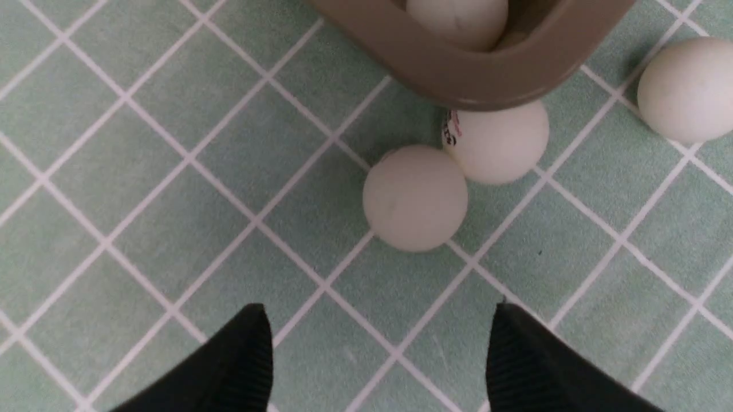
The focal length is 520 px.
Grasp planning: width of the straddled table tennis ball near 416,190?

Close to 0.040 m.

